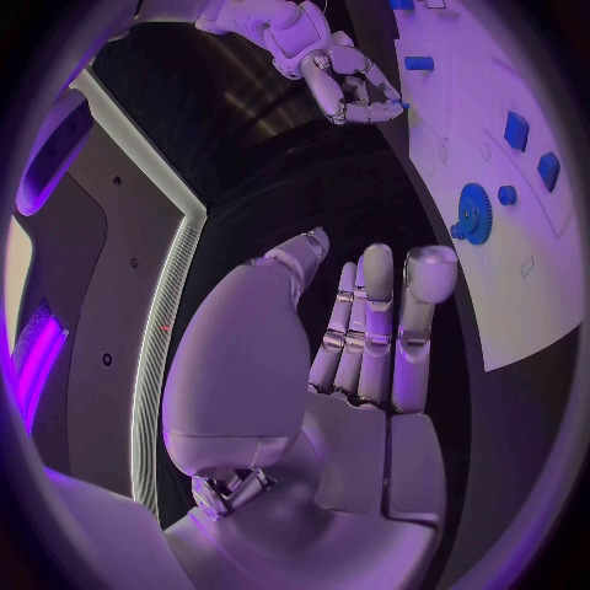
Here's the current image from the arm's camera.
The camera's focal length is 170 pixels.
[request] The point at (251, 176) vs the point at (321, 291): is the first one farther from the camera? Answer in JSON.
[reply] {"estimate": true}
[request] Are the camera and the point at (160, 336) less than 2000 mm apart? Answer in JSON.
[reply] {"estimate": true}
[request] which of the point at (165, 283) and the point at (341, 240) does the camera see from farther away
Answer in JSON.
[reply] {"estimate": "point at (165, 283)"}
